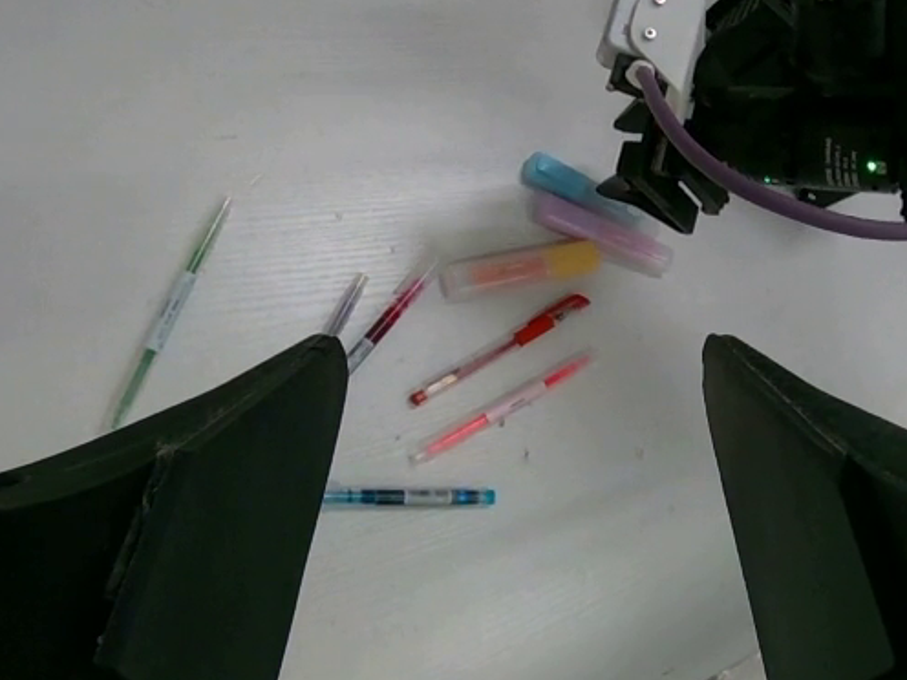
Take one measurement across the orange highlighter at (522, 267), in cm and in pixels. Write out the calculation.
Real span ≈ 11.8 cm
Endpoints: (442, 284), (598, 252)
Span in the image = sqrt((598 - 442)^2 + (284 - 252)^2) = 159 px
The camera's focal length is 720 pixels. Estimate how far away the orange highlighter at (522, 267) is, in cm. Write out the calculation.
Depth = focal length * real span / span in the image = 720 * 11.8 / 159 = 53.4 cm
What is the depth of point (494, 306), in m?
0.496
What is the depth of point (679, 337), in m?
0.560
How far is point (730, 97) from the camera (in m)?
0.404
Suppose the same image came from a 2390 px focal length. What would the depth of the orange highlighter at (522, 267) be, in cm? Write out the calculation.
Depth = focal length * real span / span in the image = 2390 * 11.8 / 159 = 177.4 cm
